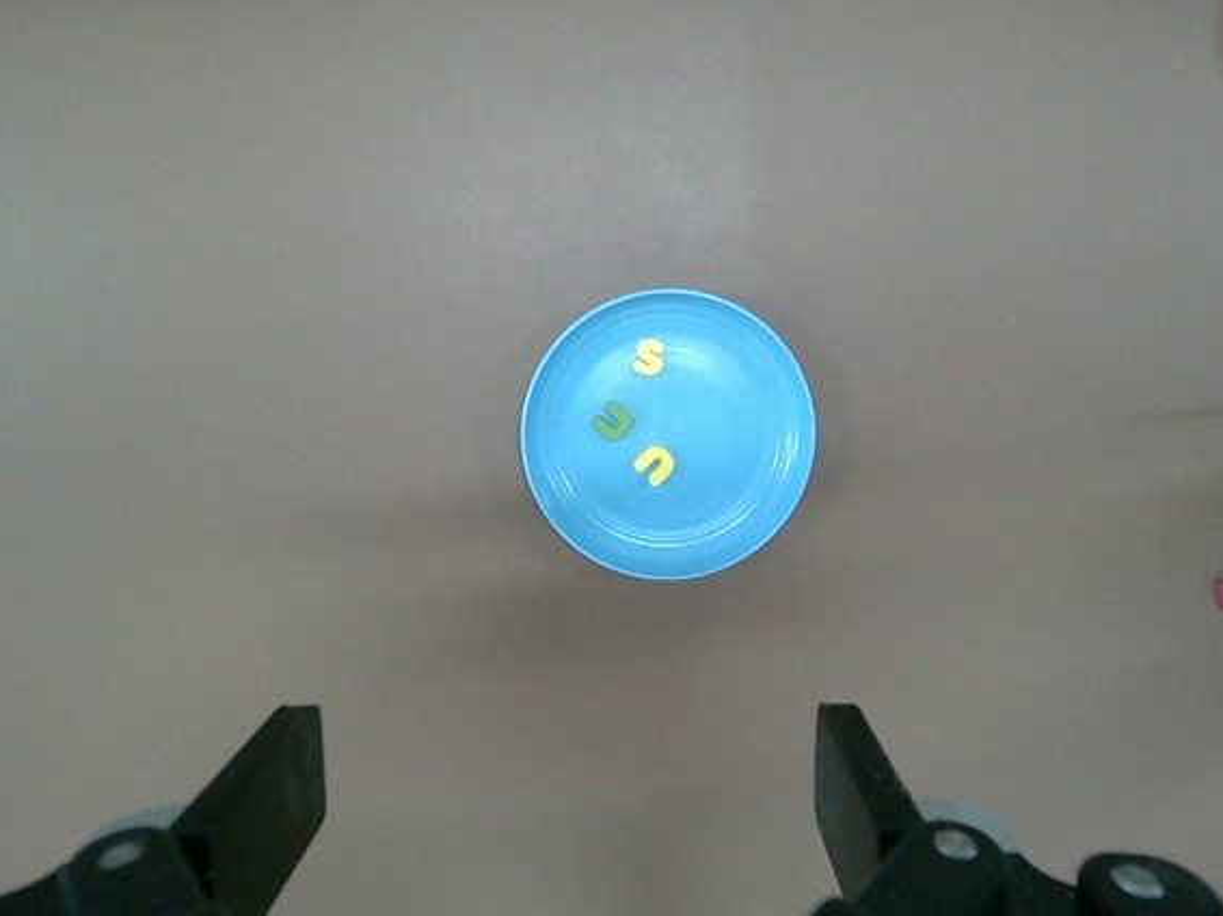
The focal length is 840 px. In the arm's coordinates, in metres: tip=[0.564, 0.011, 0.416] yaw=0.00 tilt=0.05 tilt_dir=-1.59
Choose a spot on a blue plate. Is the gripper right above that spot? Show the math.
Blue plate: pixel (668, 413)
Where the gripper would land: (610, 412)
Error right in the picture ~ 0.040 m
Error up in the picture ~ -0.002 m
Picture right, in the arm's axes = (cos(yaw), sin(yaw)) = (cos(0.00), sin(0.00)) = (1.000, 0.000)
Picture up, in the arm's axes = (-sin(yaw), cos(yaw)) = (0.000, 1.000)
Move = error right * picture right + error up * picture up = 0.040 * (1.000, 0.000) + (-0.002) * (0.000, 1.000) = (0.040, -0.002) m
New position = tip + move = (0.564, 0.011) + (0.040, -0.002) = (0.604, 0.009) m
Length of the move = sqrt(0.040**2 + (-0.002)**2) = 0.040 m
Lined up (within 0.02 m)? 0.040 >= 0.02, so no
